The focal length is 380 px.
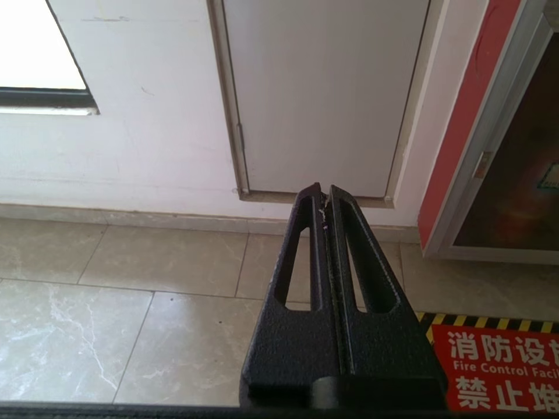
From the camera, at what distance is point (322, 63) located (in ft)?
3.291

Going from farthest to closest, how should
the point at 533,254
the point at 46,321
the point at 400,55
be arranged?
the point at 46,321, the point at 533,254, the point at 400,55

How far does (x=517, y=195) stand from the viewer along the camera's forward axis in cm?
99.0

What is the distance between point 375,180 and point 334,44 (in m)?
0.491

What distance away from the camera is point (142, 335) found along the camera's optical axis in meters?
1.227

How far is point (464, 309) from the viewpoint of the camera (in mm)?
1234

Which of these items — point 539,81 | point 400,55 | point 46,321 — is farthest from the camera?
point 46,321

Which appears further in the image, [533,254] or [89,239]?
[89,239]

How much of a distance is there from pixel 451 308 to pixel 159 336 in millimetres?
965

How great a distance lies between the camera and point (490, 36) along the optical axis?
803 mm

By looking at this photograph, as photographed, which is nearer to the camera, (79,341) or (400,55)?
(400,55)

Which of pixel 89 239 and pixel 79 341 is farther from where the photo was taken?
pixel 89 239

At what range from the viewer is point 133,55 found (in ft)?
3.332

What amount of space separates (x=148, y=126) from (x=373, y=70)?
0.689m

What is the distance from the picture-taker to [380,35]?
934mm

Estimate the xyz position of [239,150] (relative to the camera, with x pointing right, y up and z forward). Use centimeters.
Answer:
(-13.1, 19.6, 124.9)

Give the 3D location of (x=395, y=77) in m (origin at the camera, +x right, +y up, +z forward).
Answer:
(0.311, 0.356, 1.008)

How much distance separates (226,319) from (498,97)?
999 mm

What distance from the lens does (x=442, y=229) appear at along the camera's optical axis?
1108mm

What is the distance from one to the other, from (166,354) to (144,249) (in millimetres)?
435

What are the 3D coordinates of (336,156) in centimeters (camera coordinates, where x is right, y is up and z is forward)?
(18.4, 17.3, 122.5)

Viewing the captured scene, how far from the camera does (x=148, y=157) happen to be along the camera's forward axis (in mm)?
1275

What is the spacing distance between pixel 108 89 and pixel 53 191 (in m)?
0.573
